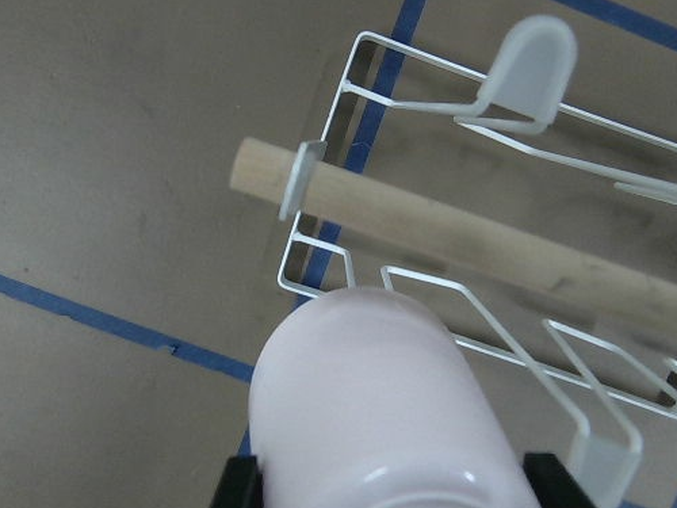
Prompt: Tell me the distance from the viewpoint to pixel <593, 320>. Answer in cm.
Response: It's about 33.4 cm away.

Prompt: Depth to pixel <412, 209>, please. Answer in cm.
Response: 15.2 cm, roughly.

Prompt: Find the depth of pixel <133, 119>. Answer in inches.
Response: I'd say 12.7 in.

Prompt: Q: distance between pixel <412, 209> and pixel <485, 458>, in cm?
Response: 5.9 cm

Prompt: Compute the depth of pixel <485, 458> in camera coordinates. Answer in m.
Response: 0.124 m.

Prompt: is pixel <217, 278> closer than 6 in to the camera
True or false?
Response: false

